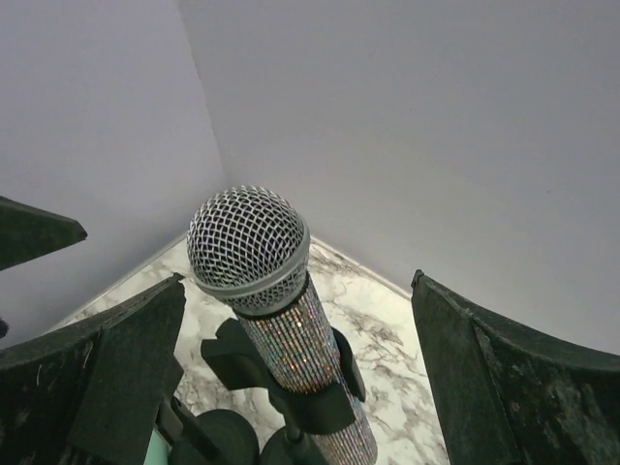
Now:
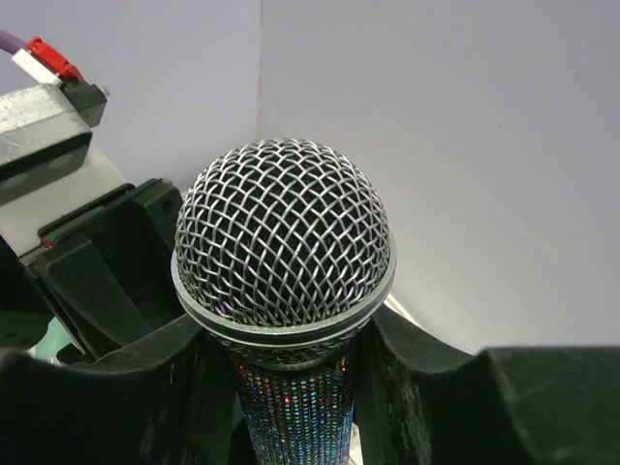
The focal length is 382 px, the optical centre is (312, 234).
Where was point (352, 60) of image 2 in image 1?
[283, 89]
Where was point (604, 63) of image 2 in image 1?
[464, 44]
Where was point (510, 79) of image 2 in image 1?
[405, 72]
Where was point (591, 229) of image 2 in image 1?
[504, 169]
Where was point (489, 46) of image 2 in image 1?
[382, 51]
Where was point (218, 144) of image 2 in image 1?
[193, 190]
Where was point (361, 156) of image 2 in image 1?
[316, 164]
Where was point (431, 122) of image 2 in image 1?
[360, 121]
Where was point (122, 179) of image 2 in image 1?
moved
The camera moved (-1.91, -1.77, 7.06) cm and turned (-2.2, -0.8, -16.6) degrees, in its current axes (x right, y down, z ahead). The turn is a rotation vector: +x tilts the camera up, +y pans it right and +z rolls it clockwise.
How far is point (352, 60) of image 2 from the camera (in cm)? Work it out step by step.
In image 1: (283, 89)
Lens distortion: small
Corrected for the turn = (283, 89) rotated by (2.2, 0.8, 16.6) degrees = (333, 71)
Parallax in x = 333 - 352 = -19 px
Pixels from centre = 333 - 312 = 21 px
Depth = (focal length * move right - pixels from centre * move ahead) / parallax = (382 * (-1.91) - 21 * 7.06) / (-19) = (-729.62 - 148.26) / (-19) = -877.88 / (-19) = 46.2 cm
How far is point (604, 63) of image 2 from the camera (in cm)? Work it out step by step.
In image 1: (464, 44)
Lens distortion: small
Corrected for the turn = (464, 44) rotated by (2.2, 0.8, 16.6) degrees = (524, 78)
Parallax in x = 524 - 604 = -80 px
Pixels from centre = 524 - 312 = 212 px
Depth = (focal length * move right - pixels from centre * move ahead) / parallax = (382 * (-1.91) - 212 * 7.06) / (-80) = (-729.62 - 1496.72) / (-80) = -2226.34 / (-80) = 27.8 cm
